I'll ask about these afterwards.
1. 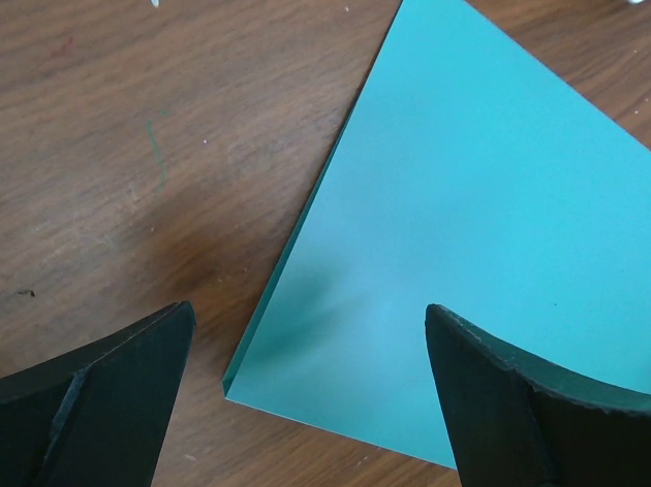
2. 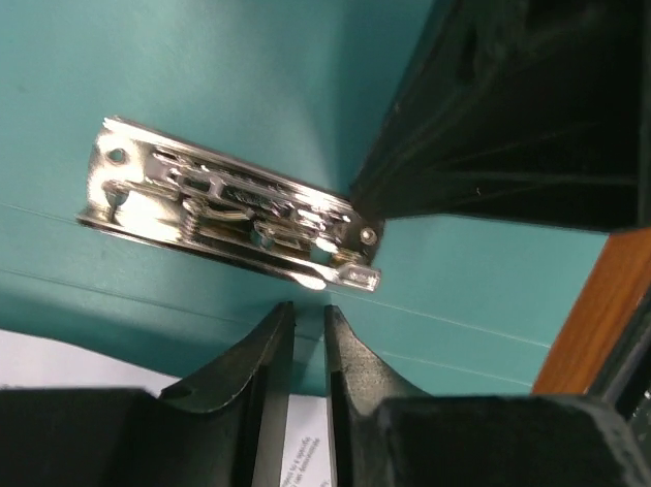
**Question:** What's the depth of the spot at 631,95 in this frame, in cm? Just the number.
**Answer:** 7.4

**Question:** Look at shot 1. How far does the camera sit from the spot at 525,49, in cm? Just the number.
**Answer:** 23.3

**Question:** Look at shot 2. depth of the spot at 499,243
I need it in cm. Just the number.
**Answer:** 16.1

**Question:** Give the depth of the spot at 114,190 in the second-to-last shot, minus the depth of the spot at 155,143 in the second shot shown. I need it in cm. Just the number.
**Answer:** 5.5

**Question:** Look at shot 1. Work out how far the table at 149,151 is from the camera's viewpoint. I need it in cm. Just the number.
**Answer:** 18.1

